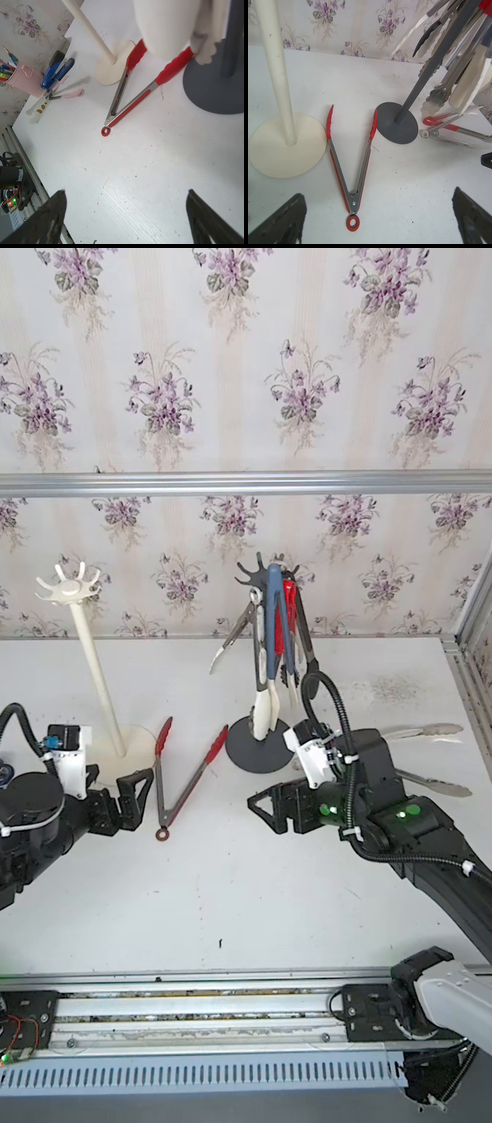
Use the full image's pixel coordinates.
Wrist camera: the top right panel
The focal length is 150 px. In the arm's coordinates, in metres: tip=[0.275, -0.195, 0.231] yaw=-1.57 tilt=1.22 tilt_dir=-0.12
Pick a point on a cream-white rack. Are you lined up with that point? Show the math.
Cream-white rack: at (279, 75)
Going straight down, the gripper lands at: (338, 236)
Gap right in the picture ≈ -0.119 m
Gap up in the picture ≈ 0.135 m
Picture right, in the arm's axes = (cos(yaw), sin(yaw)) = (cos(-1.57), sin(-1.57)) = (0.001, -1.000)
Picture up, in the arm's axes = (-sin(yaw), cos(yaw)) = (1.000, 0.001)
Move = gap right × picture right + gap up × picture up = -0.119 × (0.001, -1.000) + 0.135 × (1.000, 0.001) = (0.135, 0.119) m
Target = tip + move = (0.275, -0.195) + (0.135, 0.119) = (0.410, -0.076) m
Distance to move = √(0.135² + 0.119²) = 0.180 m
Lined up (within 0.02 m)? 0.180 ≥ 0.02, so no
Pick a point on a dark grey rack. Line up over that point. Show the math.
Dark grey rack: at (397, 126)
Going straight down, the gripper lands at: (338, 236)
Gap right in the picture ≈ 0.120 m
Gap up in the picture ≈ 0.238 m
Picture right, in the arm's axes = (cos(yaw), sin(yaw)) = (cos(-1.57), sin(-1.57)) = (0.001, -1.000)
Picture up, in the arm's axes = (-sin(yaw), cos(yaw)) = (1.000, 0.001)
Move = gap right × picture right + gap up × picture up = 0.120 × (0.001, -1.000) + 0.238 × (1.000, 0.001) = (0.238, -0.120) m
Target = tip + move = (0.275, -0.195) + (0.238, -0.120) = (0.513, -0.315) m
Distance to move = √(0.238² + (-0.120)²) = 0.267 m
Lined up before the move (within 0.02 m)? 0.267 ≥ 0.02, so no
